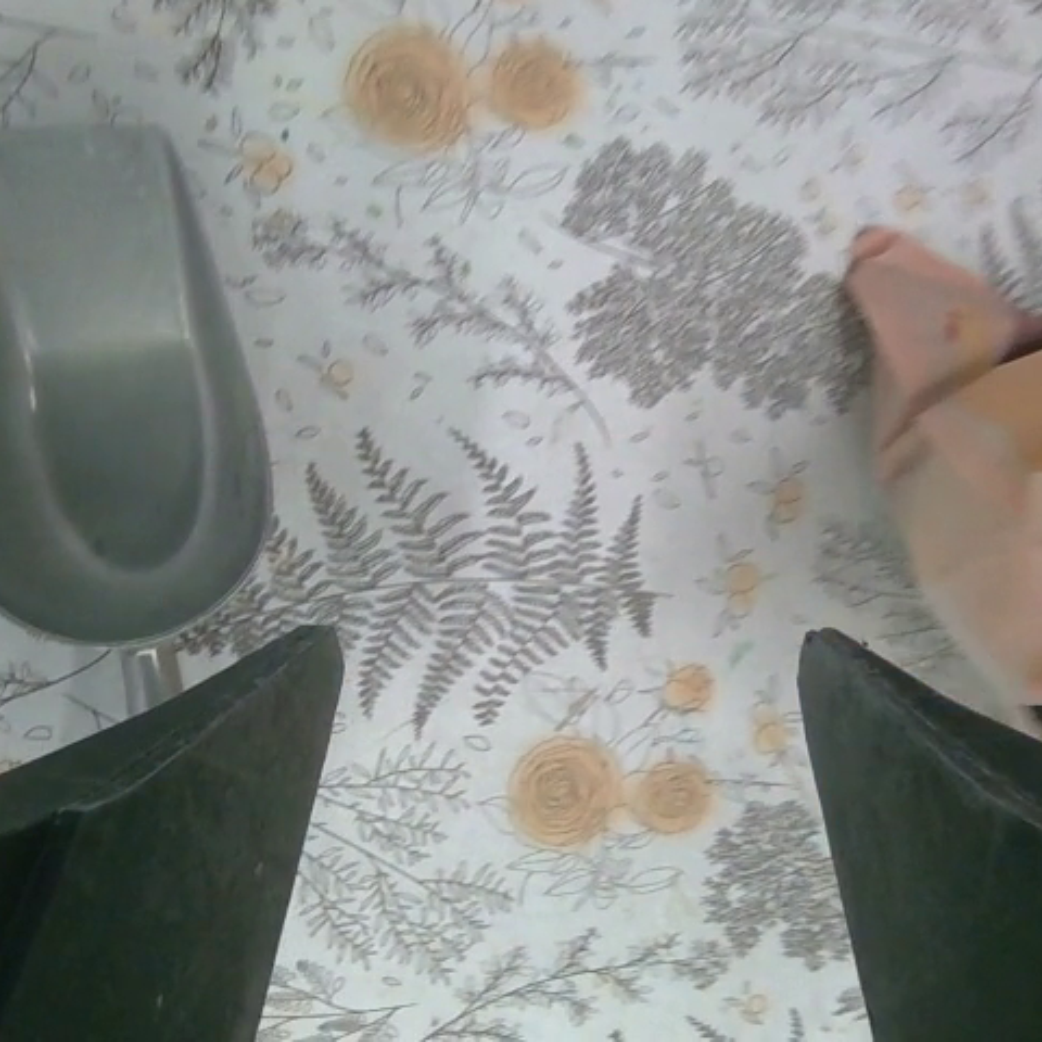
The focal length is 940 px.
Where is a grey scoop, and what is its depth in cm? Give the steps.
Position in the image: (103, 443)
Opposite edges: (84, 127), (114, 643)
Size in the image = √((114 − 84)² + (643 − 127)²) = 517 px
Physical size ≈ 13.9 cm
Depth = focal length × physical size / size in the image = 940 × 13.9 / 517 = 25.3 cm
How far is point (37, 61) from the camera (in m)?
0.268
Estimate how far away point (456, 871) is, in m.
0.314
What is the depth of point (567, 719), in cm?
32.2
